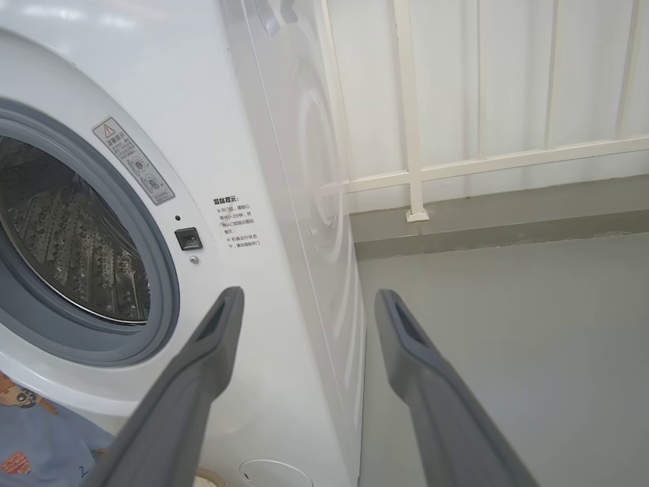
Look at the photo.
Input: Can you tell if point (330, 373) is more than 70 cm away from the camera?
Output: No
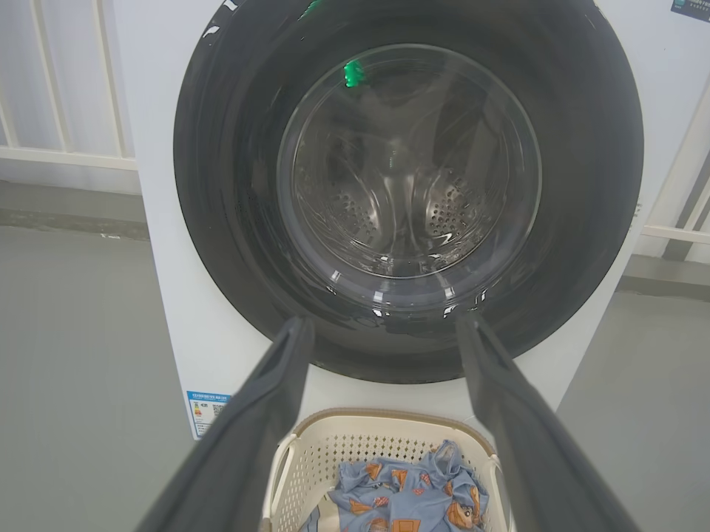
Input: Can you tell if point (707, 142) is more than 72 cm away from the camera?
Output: Yes
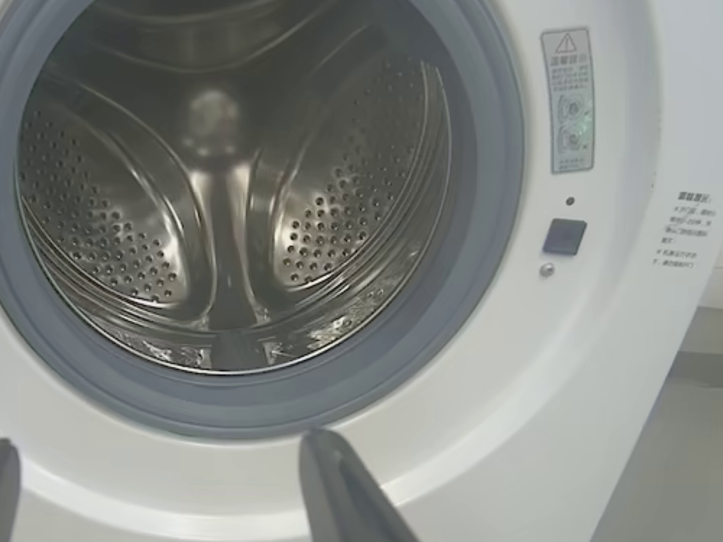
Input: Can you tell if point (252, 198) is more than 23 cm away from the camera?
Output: Yes
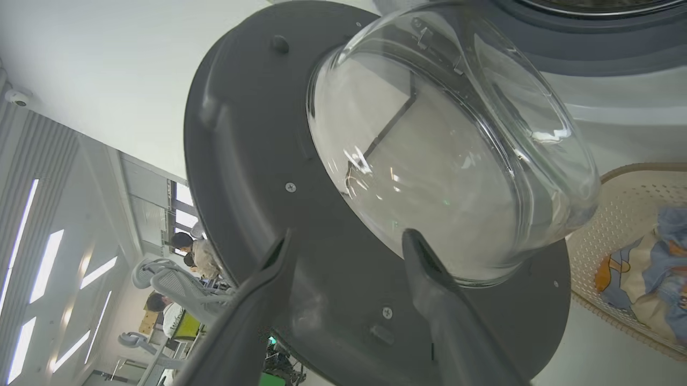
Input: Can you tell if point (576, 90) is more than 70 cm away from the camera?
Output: No
